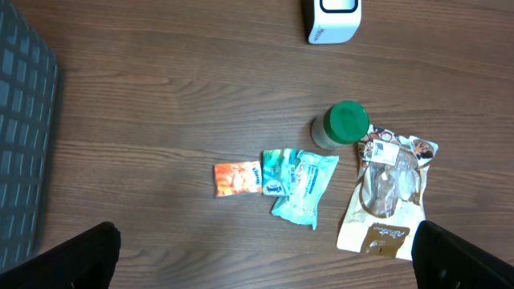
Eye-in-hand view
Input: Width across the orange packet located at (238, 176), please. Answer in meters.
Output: Approximately 0.047 m.
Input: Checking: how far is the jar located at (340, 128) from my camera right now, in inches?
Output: Approximately 15.5 in.
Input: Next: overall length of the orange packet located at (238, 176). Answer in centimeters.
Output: Approximately 7.2 cm.
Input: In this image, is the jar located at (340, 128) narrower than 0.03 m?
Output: No.
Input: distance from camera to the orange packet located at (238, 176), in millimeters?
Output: Approximately 412 mm.
